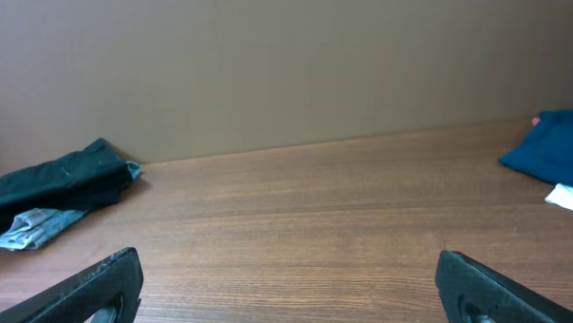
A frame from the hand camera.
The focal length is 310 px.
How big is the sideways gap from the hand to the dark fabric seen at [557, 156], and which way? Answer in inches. Maybe 12.5 in to the right.
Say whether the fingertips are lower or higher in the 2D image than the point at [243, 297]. In the 2D image, the fingertips appear higher than the point at [243, 297].
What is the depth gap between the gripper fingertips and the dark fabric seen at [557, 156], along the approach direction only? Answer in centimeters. Roughly 26.7 cm.
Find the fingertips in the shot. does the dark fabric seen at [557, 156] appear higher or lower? The dark fabric seen at [557, 156] is higher in the shot.
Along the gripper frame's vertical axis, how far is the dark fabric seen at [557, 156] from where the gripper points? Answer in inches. The gripper should go 3.5 in down.
